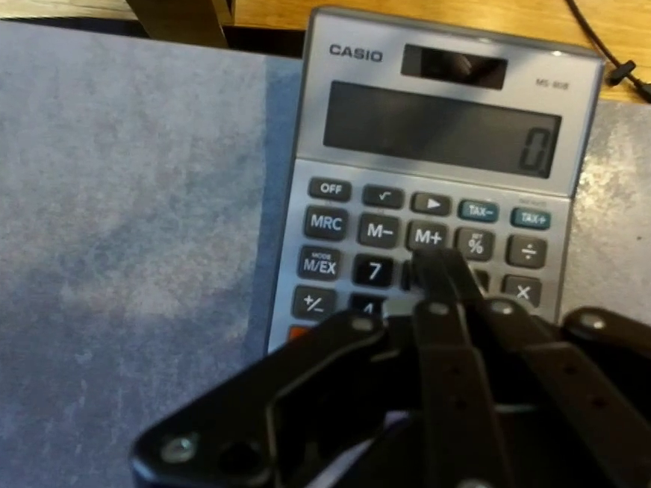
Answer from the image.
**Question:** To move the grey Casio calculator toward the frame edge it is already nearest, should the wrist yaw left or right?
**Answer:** left

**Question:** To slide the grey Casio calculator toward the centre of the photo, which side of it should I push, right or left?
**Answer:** right

